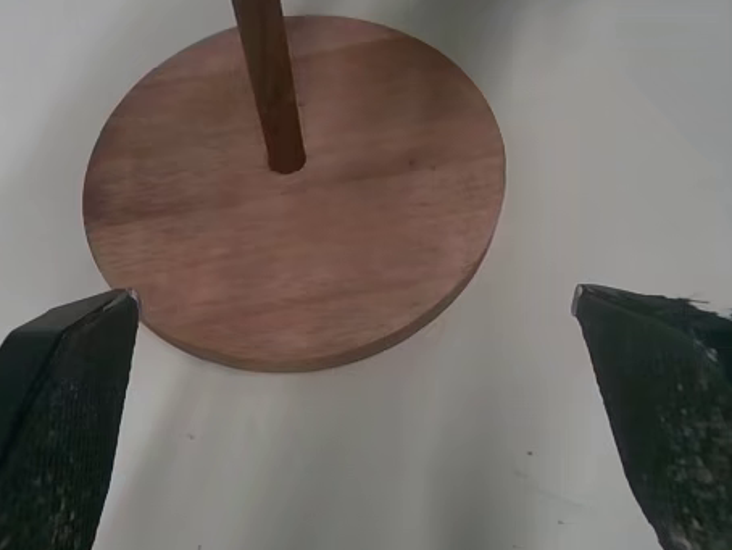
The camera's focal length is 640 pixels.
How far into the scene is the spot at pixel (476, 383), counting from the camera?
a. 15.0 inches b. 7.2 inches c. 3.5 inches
b. 7.2 inches

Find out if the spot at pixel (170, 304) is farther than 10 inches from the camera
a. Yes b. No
b. No

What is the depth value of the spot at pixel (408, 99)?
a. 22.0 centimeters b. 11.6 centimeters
a. 22.0 centimeters

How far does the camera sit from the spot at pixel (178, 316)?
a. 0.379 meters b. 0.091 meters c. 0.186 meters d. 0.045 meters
c. 0.186 meters

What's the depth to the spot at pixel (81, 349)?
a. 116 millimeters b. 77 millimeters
b. 77 millimeters

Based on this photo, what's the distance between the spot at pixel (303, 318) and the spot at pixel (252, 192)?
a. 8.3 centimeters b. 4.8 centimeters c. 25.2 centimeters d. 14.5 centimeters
b. 4.8 centimeters

